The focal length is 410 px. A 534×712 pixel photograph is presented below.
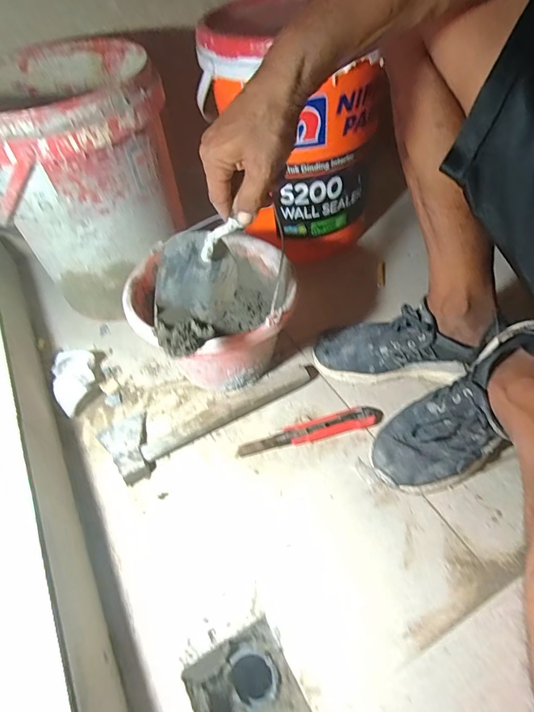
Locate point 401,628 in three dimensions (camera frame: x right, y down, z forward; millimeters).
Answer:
(145, 293, 442)

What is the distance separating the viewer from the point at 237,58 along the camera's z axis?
22.47 inches

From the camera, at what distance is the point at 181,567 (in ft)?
1.640

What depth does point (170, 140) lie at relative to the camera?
0.999 m

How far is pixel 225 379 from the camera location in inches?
24.65

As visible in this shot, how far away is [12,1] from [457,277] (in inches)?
32.87

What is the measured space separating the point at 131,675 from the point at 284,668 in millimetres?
168

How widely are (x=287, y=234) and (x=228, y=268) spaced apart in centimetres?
34.1

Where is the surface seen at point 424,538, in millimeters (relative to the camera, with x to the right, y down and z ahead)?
(190, 220, 495)

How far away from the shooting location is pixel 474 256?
0.509 meters

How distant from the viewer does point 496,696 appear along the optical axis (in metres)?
0.309

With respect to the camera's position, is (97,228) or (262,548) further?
(97,228)

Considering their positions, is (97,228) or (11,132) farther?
(97,228)

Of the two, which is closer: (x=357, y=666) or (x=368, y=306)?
(x=357, y=666)

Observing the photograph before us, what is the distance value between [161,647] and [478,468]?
1.433ft

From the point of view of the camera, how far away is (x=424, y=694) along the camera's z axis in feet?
1.041

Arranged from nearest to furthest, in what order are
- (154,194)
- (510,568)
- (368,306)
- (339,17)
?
(339,17) < (510,568) < (154,194) < (368,306)

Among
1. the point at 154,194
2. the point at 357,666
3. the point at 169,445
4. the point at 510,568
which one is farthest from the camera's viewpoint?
the point at 154,194

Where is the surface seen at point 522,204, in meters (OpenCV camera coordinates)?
(0.259, -0.154, 0.418)

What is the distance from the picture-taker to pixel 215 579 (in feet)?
1.599

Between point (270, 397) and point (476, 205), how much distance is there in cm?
36.5

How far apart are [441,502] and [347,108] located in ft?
1.900

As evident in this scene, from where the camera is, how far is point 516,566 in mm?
464
